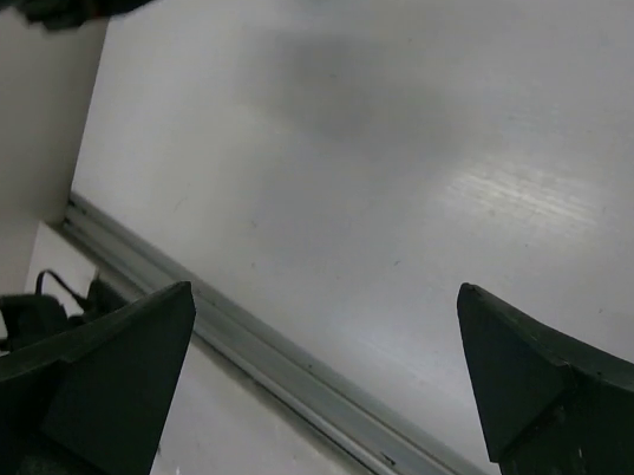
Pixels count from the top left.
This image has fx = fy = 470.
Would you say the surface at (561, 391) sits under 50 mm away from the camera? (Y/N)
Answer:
N
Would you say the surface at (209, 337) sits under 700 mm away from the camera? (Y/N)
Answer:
Y
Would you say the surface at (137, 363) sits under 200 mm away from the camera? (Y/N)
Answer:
Y
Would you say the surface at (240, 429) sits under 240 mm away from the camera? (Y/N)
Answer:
N
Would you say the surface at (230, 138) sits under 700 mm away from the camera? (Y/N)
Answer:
Y
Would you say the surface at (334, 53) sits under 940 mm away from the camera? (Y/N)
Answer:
Y
